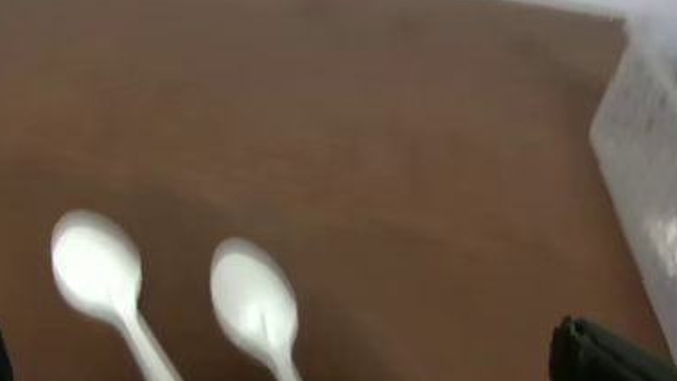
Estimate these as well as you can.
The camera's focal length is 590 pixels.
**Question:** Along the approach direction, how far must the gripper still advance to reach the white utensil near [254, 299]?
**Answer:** 14.4 centimetres

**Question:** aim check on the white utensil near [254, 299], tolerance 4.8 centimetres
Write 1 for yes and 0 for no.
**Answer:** 0

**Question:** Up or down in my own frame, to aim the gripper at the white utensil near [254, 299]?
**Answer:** down

